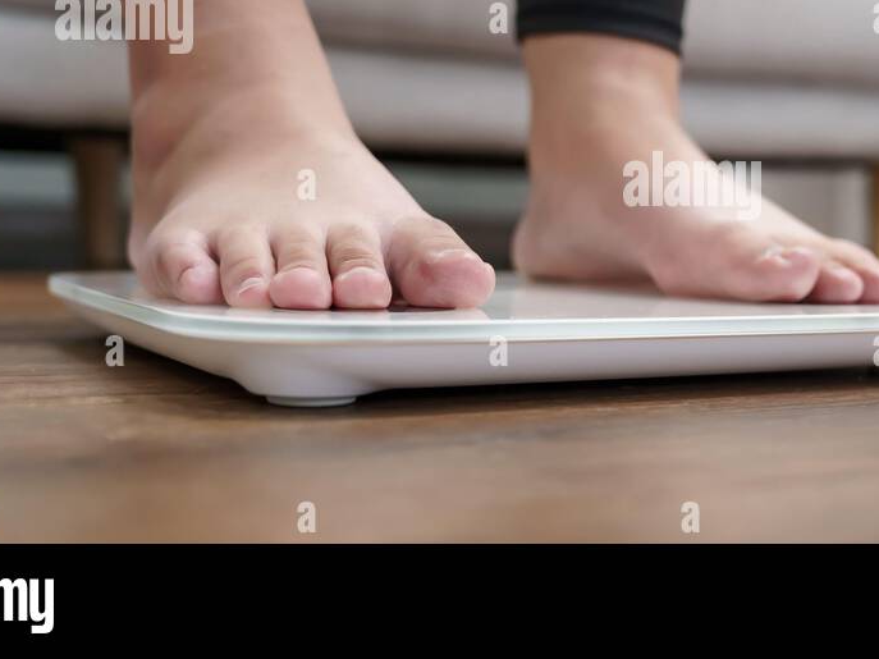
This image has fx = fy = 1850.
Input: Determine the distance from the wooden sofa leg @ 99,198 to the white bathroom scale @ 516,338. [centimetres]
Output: 80.8 centimetres.
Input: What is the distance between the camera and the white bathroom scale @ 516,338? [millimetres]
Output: 623 millimetres.
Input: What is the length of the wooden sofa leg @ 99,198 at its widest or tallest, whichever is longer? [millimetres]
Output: 95 millimetres.
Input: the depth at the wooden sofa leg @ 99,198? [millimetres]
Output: 1338 millimetres.
